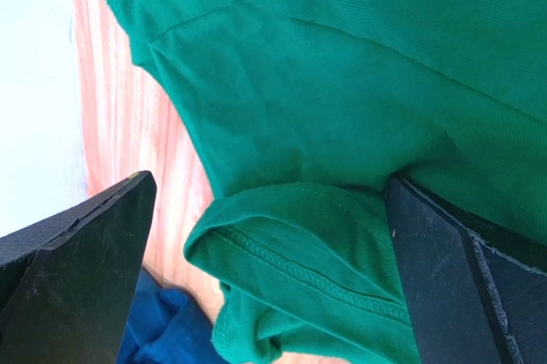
1. Can you confirm the green cloth near (428, 35) lies to the right of the end effector? Return a boolean.
True
2. How far must I push the gripper forward so the fingertips line up with the green cloth near (428, 35)? In centimeters, please. Use a full sentence.
Along the gripper's pointing direction, the green cloth near (428, 35) lies ahead of the fingertips by 1.6 centimetres.
